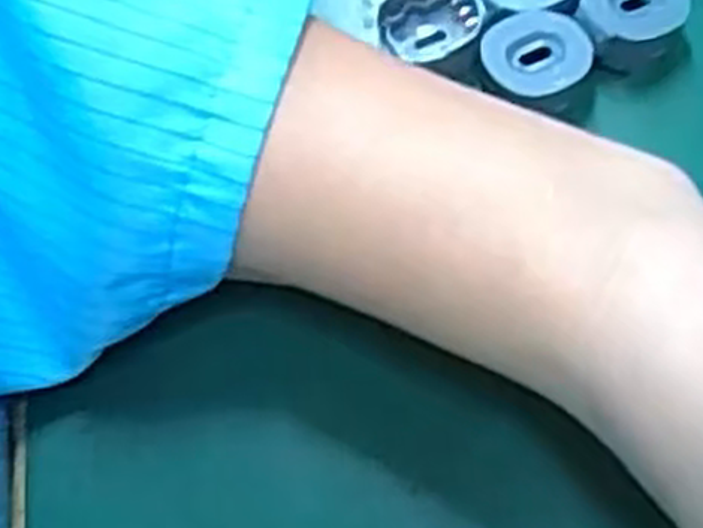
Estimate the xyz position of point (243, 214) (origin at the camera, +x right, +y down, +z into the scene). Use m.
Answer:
(-0.021, -0.010, 0.227)

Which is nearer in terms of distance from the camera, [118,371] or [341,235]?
[341,235]

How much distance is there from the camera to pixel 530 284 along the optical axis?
202 millimetres

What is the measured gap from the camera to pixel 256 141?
223 mm

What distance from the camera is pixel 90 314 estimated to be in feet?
0.819

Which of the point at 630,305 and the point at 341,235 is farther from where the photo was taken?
the point at 341,235

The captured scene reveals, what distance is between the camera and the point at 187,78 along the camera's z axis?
0.734ft

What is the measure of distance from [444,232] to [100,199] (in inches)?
2.72

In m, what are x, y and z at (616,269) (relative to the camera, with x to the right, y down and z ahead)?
(0.046, 0.001, 0.198)

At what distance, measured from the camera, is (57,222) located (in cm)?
23.9

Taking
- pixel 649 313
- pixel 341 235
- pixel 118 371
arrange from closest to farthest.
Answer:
pixel 649 313 → pixel 341 235 → pixel 118 371

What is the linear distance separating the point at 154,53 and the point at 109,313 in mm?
58

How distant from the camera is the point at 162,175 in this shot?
22.5 cm

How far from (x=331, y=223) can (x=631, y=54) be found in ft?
0.364

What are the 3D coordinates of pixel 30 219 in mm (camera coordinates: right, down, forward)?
(-64, -10, 242)

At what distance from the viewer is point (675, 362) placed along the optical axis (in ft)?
0.610

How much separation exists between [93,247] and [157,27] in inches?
1.80

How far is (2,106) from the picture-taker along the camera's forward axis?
23.6 centimetres

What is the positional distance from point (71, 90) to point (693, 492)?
13.4 cm

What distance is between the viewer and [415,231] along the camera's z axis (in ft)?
0.683

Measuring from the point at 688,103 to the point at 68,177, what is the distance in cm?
16.1

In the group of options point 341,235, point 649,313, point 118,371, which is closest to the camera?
point 649,313
